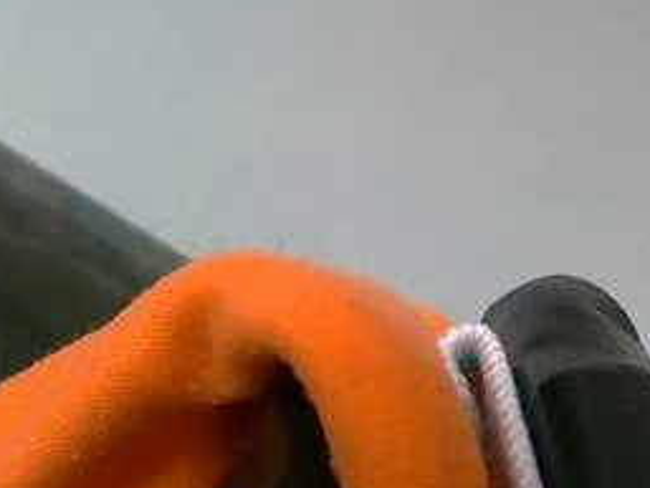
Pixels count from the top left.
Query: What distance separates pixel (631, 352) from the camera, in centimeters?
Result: 7.7 centimeters
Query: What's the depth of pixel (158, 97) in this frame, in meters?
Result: 0.657 meters
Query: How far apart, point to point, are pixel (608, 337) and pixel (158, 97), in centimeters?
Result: 60.0 centimeters
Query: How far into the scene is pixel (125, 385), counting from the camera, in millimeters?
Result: 78 millimeters
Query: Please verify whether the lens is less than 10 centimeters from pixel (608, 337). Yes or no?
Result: yes
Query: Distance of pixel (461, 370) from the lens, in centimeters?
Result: 7.6 centimeters
